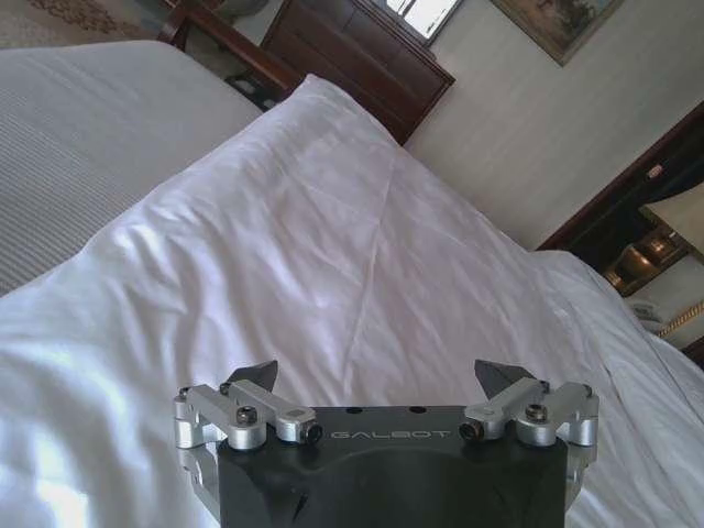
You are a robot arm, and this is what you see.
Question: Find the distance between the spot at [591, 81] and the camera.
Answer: 314.1 cm

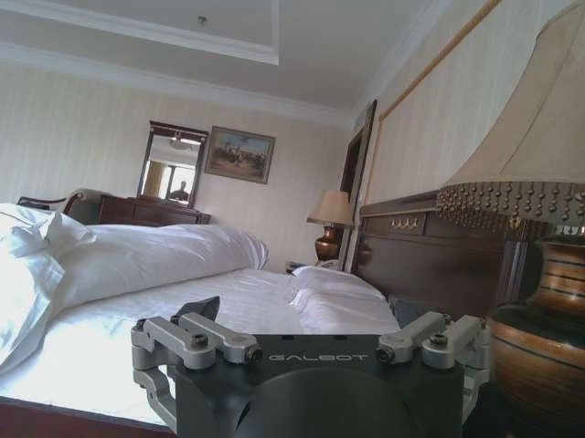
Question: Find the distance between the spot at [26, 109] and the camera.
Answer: 447.4 cm

